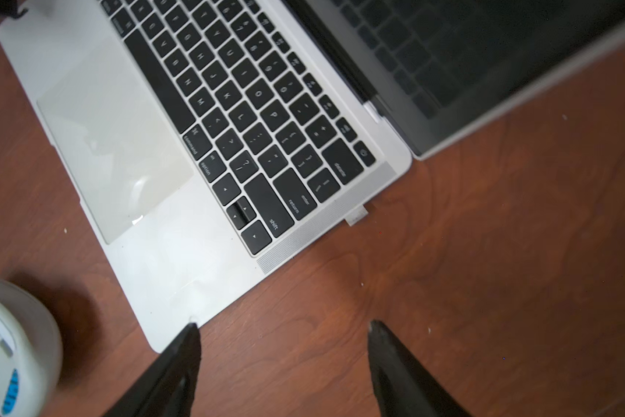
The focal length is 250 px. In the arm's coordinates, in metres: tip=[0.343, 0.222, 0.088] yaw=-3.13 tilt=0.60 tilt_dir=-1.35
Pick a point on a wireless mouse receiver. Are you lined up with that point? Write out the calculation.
Wireless mouse receiver: at (358, 216)
Going straight down, the gripper lands at: (304, 290)
Gap right in the picture ≈ 0.037 m
Gap up in the picture ≈ 0.048 m
Picture right, in the arm's axes = (cos(yaw), sin(yaw)) = (cos(-3.13), sin(-3.13)) = (-1.000, -0.012)
Picture up, in the arm's axes = (-sin(yaw), cos(yaw)) = (0.012, -1.000)
Move = gap right × picture right + gap up × picture up = 0.037 × (-1.000, -0.012) + 0.048 × (0.012, -1.000) = (-0.036, -0.048) m
Target = tip + move = (0.343, 0.222) + (-0.036, -0.048) = (0.307, 0.174) m
Length of the move = √((-0.036)² + (-0.048)²) = 0.060 m
Lined up (within 0.02 m)? 0.060 ≥ 0.02, so no
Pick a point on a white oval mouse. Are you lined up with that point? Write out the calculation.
White oval mouse: at (3, 347)
Going straight down, the gripper lands at: (304, 290)
Gap right in the picture ≈ -0.198 m
Gap up in the picture ≈ -0.036 m
Picture right, in the arm's axes = (cos(yaw), sin(yaw)) = (cos(-3.13), sin(-3.13)) = (-1.000, -0.012)
Picture up, in the arm's axes = (-sin(yaw), cos(yaw)) = (0.012, -1.000)
Move = gap right × picture right + gap up × picture up = -0.198 × (-1.000, -0.012) + (-0.036) × (0.012, -1.000) = (0.198, 0.038) m
Target = tip + move = (0.343, 0.222) + (0.198, 0.038) = (0.541, 0.260) m
Length of the move = √(0.198² + 0.038²) = 0.202 m
Lined up (within 0.02 m)? 0.202 ≥ 0.02, so no
